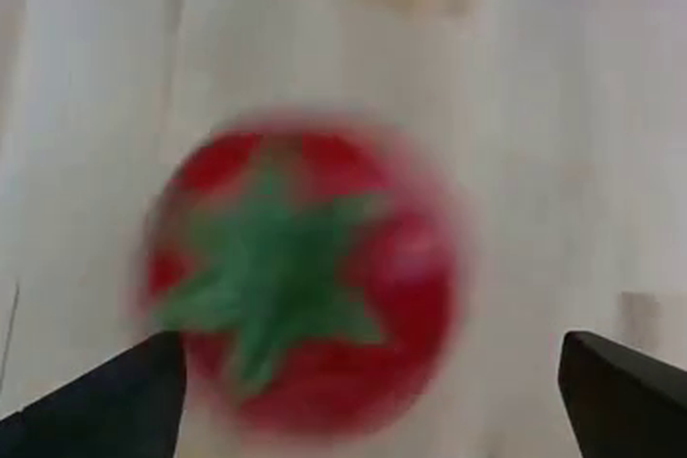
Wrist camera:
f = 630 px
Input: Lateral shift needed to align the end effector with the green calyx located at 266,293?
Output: Left by 0.9 inches
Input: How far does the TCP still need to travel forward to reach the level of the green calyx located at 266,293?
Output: Around 0.4 inches
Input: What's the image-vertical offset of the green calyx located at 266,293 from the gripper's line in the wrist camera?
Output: Up by 0.4 inches
